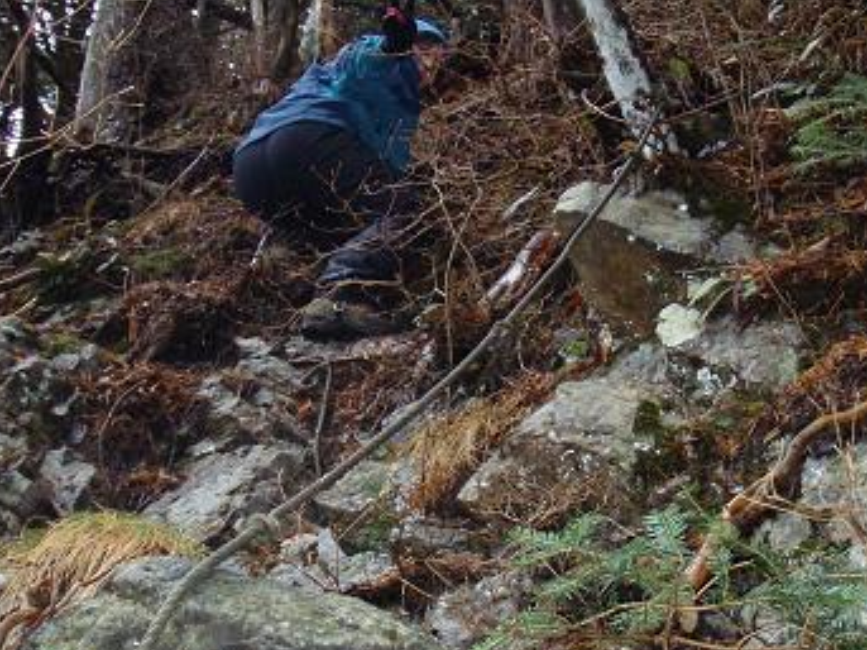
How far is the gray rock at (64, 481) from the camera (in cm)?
482.8
